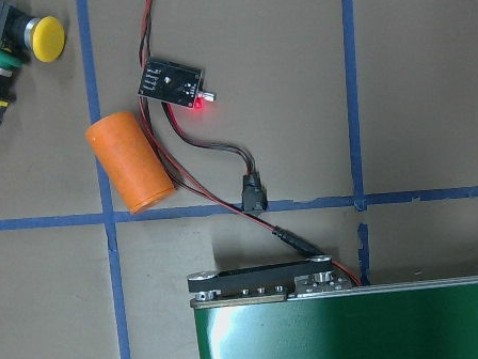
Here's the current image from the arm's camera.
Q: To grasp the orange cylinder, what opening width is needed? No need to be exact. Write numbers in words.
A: Four centimetres
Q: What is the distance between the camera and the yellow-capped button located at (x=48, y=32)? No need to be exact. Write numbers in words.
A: Forty-three centimetres
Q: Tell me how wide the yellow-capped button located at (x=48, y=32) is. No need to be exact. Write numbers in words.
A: Three centimetres
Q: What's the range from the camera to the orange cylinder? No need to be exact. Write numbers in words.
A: Forty-two centimetres
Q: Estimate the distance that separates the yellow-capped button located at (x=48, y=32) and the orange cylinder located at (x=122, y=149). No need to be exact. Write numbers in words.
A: Twelve centimetres
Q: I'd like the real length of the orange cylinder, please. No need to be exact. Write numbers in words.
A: Eight centimetres
